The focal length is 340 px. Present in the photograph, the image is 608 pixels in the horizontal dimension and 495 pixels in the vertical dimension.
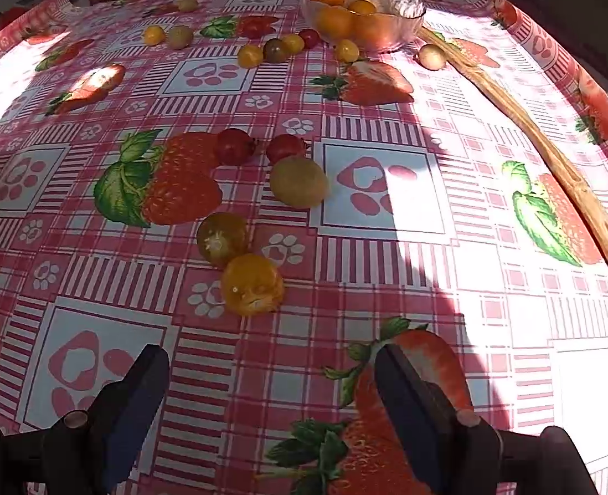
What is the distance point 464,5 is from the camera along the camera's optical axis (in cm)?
40.9

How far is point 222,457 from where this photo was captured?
107 mm

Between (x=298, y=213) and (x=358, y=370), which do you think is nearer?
(x=358, y=370)

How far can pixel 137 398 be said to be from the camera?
0.08 m

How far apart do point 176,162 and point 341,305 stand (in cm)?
12.7

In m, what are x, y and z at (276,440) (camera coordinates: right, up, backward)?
(-0.009, -0.071, -0.112)

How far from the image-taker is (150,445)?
0.11 meters

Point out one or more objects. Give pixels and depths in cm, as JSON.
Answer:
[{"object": "pink checked cloth", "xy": [390, 271], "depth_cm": 15.2}, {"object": "long wooden stick", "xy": [553, 159], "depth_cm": 20.0}]

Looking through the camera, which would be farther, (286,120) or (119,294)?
(286,120)

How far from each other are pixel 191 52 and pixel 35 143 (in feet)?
0.55

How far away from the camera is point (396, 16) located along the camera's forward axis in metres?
0.23

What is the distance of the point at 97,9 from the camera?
43.6 cm

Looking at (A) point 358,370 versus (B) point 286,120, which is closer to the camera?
(A) point 358,370

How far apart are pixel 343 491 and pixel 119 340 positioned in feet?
0.37

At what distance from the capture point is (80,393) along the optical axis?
0.372 ft

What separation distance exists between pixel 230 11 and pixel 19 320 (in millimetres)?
407

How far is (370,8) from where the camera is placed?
0.941 ft

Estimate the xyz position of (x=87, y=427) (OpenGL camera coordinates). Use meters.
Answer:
(-0.050, -0.043, -0.060)
